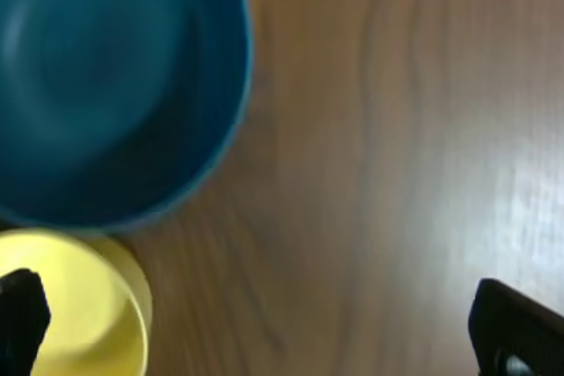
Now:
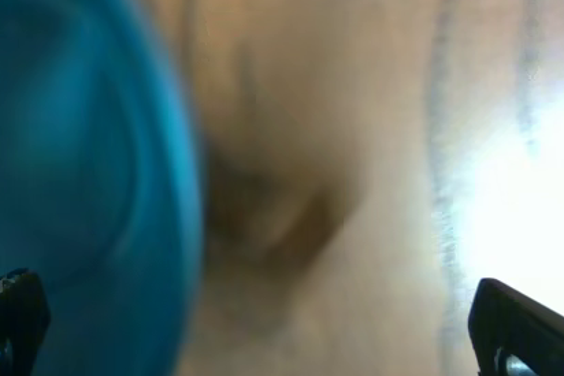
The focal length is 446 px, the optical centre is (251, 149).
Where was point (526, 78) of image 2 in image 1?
[413, 36]
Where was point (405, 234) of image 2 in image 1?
[344, 116]
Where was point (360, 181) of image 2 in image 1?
[322, 84]
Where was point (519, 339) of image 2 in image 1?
on the gripper
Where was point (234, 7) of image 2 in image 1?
out of view
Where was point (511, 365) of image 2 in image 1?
on the gripper
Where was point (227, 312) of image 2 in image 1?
[241, 156]
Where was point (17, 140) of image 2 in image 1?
[129, 44]
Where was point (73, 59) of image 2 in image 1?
[169, 0]
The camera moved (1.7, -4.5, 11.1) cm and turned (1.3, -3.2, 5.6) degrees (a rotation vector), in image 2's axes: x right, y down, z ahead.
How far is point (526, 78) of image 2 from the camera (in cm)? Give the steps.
Same point in image 1: (413, 36)
Lens distortion: small
With the camera's turn undone = (413, 36) rotated by (-1.3, 3.2, -5.6) degrees = (429, 28)
Parallax in x = 429 - 526 = -97 px
Pixels from centre = 429 - 251 = 178 px
Depth = (focal length * move right - pixels from centre * move ahead) / parallax = (446 * 1.7 - 178 * 11.1) / (-97) = (758.2 - 1975.8) / (-97) = -1217.6 / (-97) = 12.6 cm
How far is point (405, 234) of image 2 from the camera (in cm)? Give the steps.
Same point in image 1: (344, 116)
Lens distortion: small
With the camera's turn undone = (344, 116) rotated by (-1.3, 3.2, -5.6) degrees = (367, 116)
Parallax in y = 116 - 234 = -118 px
Pixels from centre = 116 - 149 = -33 px
Depth = (focal length * move down - pixels from centre * move ahead) / parallax = (446 * (-4.5) - (-33) * 11.1) / (-118) = (-2007 - (-366.3)) / (-118) = -1640.7 / (-118) = 13.9 cm
